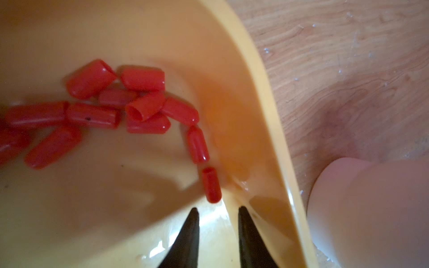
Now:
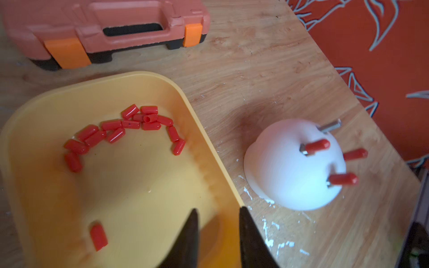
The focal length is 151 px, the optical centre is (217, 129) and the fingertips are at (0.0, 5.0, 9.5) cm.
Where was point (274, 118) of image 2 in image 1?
[375, 117]
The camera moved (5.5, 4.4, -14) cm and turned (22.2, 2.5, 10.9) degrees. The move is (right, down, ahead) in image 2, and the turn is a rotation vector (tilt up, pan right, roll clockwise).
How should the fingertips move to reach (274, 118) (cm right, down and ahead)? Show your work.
Match in image 1: (375, 117)
Lens distortion: small
With the camera's turn undone = (375, 117) rotated by (-22.2, -2.5, -10.9) degrees = (363, 147)
Parallax in x = 363 - 274 = 89 px
Pixels from centre = 363 - 217 = 146 px
Depth = (focal length × move right - pixels from centre × move ahead) / parallax = (151 × 5.5 - 146 × (-14)) / 89 = (830.5 - (-2044)) / 89 = 2874.5 / 89 = 32.3 cm
Right of the camera ≈ 12.4 cm
Down from the camera ≈ -2.2 cm
From the fingertips = (right, down, depth) - fingertips = (12.4, -2.2, 32.3) - (0.0, 5.0, 9.5) = (12.4, -7.2, 22.8) cm
Between the fingers? no
